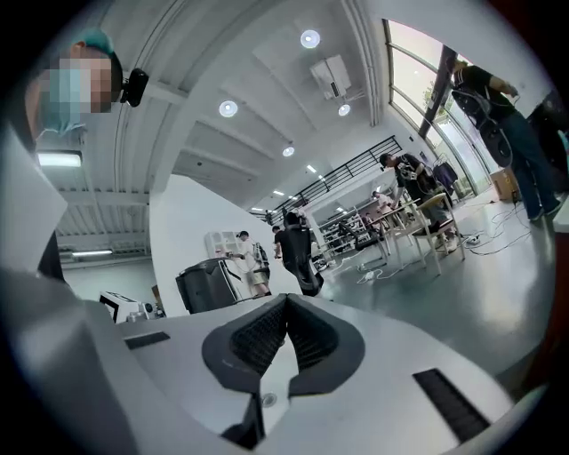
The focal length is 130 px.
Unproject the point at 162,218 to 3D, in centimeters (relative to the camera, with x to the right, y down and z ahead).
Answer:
(-192.7, -14.6, 163.5)

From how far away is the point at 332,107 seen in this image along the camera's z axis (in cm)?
442.2

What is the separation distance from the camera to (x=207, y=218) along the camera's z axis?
3.16 m

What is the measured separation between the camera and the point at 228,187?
23.456 ft

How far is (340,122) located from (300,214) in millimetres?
6703

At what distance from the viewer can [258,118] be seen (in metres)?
4.33

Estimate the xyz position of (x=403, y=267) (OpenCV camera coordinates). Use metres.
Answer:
(1.535, 0.522, 1.405)

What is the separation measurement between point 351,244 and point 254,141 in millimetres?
6598

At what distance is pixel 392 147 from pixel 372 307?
257.27 inches

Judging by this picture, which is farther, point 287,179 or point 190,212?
point 287,179

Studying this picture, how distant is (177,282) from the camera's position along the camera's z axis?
1.43 m

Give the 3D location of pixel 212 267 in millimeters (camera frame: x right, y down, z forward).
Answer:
(-933, 512, 1536)

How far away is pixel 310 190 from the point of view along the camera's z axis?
6717 millimetres

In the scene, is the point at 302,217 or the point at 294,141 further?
the point at 294,141

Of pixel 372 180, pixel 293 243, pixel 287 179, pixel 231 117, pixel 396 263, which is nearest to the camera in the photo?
pixel 293 243

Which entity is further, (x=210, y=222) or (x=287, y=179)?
(x=287, y=179)

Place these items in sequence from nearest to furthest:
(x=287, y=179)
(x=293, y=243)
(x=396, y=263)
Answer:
(x=293, y=243) → (x=396, y=263) → (x=287, y=179)

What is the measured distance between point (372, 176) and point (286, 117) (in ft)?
14.26

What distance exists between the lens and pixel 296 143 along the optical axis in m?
6.13

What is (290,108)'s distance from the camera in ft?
14.04

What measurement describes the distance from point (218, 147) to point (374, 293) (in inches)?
255.16

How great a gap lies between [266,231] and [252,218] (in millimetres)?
727

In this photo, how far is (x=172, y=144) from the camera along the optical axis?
44.69 inches
